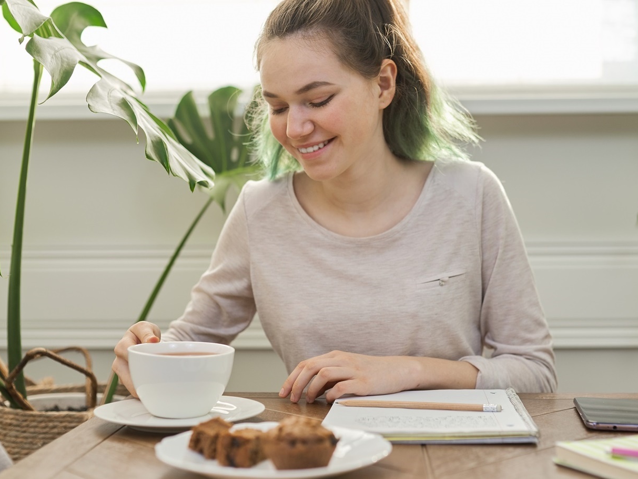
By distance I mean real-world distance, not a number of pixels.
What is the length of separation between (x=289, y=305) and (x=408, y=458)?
2.10 ft

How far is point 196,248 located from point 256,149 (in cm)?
42

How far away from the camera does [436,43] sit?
1.87m

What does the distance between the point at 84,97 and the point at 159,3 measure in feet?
1.04

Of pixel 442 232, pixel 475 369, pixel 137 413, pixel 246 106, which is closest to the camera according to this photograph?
pixel 137 413

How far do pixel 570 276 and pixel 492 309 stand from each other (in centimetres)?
67

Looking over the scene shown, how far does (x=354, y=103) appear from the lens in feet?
3.91

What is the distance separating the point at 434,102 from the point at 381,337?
1.51 feet

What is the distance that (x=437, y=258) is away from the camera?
1270 millimetres

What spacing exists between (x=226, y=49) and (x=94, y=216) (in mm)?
563

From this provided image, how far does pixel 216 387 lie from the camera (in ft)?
2.51

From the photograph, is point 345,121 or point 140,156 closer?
point 345,121

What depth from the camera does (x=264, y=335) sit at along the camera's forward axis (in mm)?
1869

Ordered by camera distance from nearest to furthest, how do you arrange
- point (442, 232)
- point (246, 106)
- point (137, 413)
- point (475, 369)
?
point (137, 413) → point (475, 369) → point (442, 232) → point (246, 106)

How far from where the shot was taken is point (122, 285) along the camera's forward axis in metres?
1.88

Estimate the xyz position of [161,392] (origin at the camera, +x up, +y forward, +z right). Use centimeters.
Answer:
(-16, 75, -16)

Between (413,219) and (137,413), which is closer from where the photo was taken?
(137,413)

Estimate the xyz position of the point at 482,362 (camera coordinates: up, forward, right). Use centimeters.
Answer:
(-18, 111, 24)

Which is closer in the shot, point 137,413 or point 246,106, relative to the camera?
point 137,413

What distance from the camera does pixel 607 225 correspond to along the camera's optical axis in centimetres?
186

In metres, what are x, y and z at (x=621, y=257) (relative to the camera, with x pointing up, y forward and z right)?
(-0.04, 1.85, 0.75)

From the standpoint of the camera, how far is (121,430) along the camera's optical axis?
0.76m

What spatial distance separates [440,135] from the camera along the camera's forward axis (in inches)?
55.0
